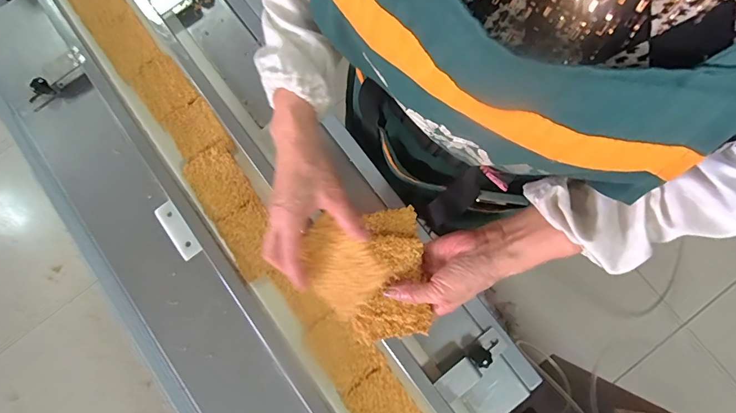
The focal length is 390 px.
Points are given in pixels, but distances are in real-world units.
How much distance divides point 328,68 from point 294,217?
14.1 centimetres

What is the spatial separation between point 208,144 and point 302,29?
255mm

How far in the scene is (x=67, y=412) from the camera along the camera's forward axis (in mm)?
1164

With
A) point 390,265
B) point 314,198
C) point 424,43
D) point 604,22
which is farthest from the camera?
point 390,265

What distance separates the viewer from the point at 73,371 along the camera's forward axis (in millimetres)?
1175

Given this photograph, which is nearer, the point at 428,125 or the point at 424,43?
the point at 424,43

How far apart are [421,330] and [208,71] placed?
449mm

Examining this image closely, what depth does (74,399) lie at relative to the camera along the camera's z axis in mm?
1170

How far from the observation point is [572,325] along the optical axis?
50.56 inches

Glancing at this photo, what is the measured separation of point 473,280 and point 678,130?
23.3cm

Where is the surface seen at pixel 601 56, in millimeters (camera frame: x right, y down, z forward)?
(102, -66, 175)

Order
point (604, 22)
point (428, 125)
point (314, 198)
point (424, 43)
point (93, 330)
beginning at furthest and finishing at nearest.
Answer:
point (93, 330), point (314, 198), point (428, 125), point (424, 43), point (604, 22)

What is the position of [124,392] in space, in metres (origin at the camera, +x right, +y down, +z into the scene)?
(-0.754, 0.574, 1.203)

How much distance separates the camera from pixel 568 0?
0.560ft

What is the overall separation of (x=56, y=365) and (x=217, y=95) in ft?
3.80

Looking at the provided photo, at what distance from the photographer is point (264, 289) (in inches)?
19.80

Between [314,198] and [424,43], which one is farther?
[314,198]

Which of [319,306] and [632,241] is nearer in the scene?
[632,241]

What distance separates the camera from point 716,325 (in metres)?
1.70

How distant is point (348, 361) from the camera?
49.6 cm

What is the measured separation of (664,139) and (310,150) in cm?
25.5

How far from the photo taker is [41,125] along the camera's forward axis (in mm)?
523

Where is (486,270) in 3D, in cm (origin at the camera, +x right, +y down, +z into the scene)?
(11.2, 6.0, 38.4)
